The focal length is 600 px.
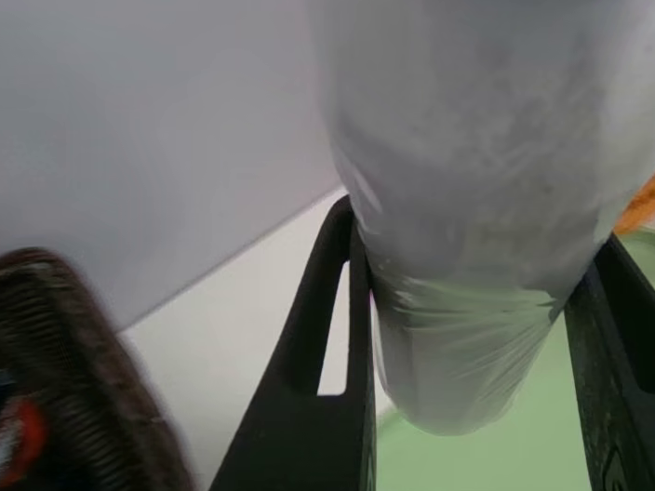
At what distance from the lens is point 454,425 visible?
16.5 cm

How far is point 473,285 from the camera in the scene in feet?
0.36

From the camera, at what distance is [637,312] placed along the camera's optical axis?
0.10 meters

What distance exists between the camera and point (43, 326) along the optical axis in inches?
13.93

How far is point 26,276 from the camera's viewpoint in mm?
331

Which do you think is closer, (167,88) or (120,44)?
(120,44)

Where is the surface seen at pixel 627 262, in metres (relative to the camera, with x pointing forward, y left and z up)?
(0.110, -0.059, -0.003)

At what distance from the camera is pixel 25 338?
0.36 metres

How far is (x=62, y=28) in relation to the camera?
28.6 cm

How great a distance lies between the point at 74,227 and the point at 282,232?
14.2 centimetres

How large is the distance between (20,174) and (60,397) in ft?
0.47

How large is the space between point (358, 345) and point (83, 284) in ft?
0.84

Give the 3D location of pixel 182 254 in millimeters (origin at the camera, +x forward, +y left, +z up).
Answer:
(413, 93, -6)

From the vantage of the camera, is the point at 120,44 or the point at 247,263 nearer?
the point at 120,44

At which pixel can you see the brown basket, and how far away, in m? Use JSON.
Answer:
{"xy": [79, 412], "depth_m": 0.383}

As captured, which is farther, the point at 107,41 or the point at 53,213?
the point at 53,213

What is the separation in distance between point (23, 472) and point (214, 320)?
138mm

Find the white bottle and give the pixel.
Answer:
[488,170]

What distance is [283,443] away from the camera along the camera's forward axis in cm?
8.7
